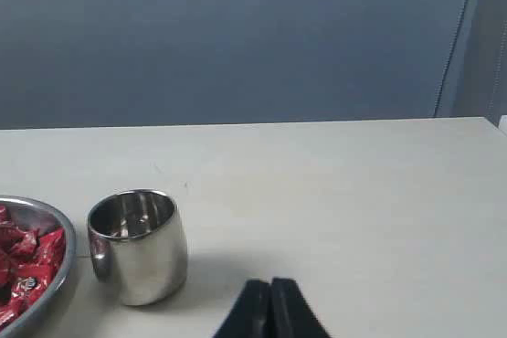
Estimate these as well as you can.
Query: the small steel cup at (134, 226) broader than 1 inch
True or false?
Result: True
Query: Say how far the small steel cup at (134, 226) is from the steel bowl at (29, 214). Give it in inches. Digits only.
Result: 4.9
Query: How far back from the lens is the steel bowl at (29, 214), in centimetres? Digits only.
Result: 43.2
